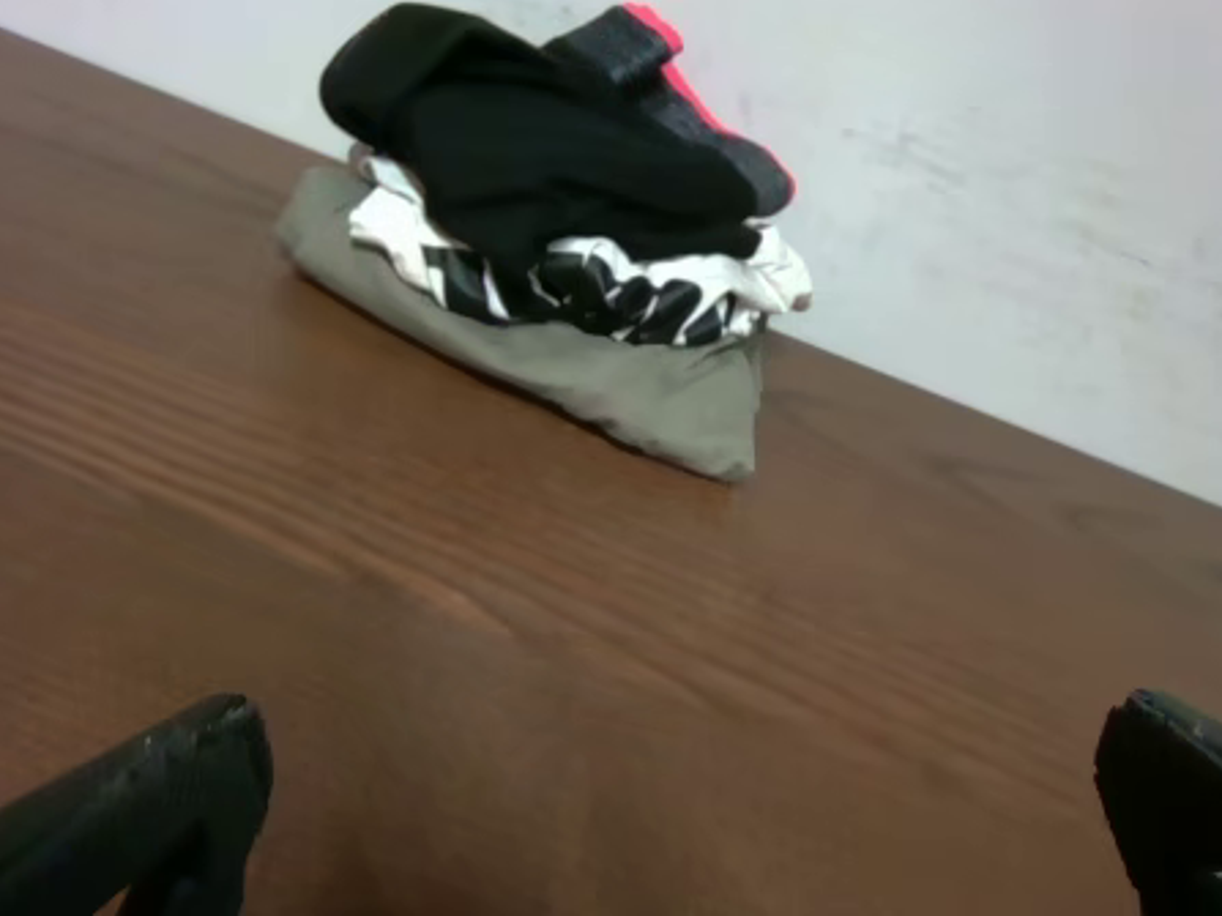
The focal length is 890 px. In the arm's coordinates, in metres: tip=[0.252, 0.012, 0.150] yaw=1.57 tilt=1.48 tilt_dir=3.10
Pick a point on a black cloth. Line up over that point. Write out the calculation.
Black cloth: pixel (539, 162)
Spot straight below the gripper: below the image
Offset right in the image ≈ -0.052 m
Offset up in the image ≈ 0.358 m
Image right, in the arm's axes = (cos(yaw), sin(yaw)) = (cos(1.57), sin(1.57)) = (0.001, 1.000)
Image up, in the arm's axes = (-sin(yaw), cos(yaw)) = (-1.000, 0.001)
Move = offset right * image right + offset up * image up = -0.052 * (0.001, 1.000) + 0.358 * (-1.000, 0.001) = (-0.358, -0.052) m
New position = tip + move = (0.252, 0.012) + (-0.358, -0.052) = (-0.106, -0.040) m
Length of the move = sqrt((-0.358)^2 + (-0.052)^2) = 0.362 m
Lined up to begin with (within 0.02 m)? 0.362 >= 0.02, so no
